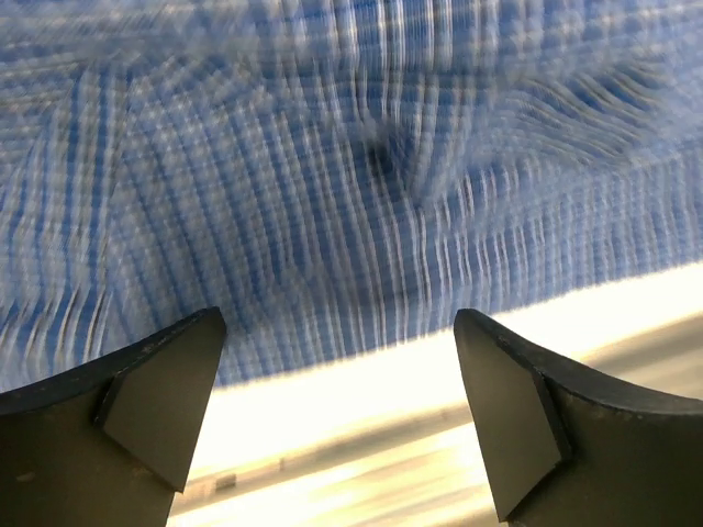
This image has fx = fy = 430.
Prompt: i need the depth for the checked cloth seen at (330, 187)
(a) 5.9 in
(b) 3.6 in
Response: (a) 5.9 in

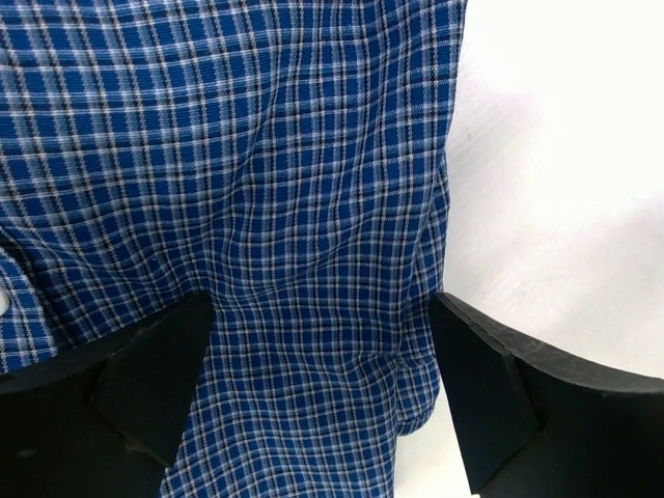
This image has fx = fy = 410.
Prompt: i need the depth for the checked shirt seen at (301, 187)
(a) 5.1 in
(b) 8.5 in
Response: (a) 5.1 in

